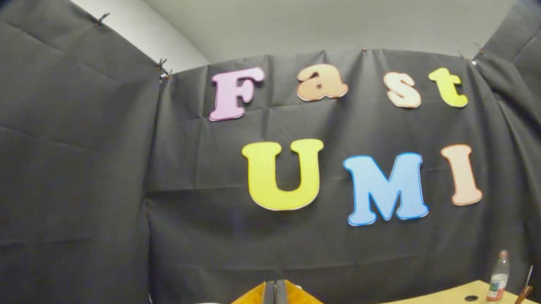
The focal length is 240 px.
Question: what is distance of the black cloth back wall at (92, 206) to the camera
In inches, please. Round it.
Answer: 29 inches or so.

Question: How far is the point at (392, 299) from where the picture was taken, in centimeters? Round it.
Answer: The point at (392, 299) sits about 66 centimeters away.

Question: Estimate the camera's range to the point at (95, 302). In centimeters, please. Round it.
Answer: Close to 55 centimeters.

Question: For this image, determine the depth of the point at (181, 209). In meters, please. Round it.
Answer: The point at (181, 209) sits about 1.01 meters away.

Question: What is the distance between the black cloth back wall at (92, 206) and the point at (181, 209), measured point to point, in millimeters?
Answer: Close to 427 millimeters.

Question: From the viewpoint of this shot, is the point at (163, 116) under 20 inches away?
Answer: no

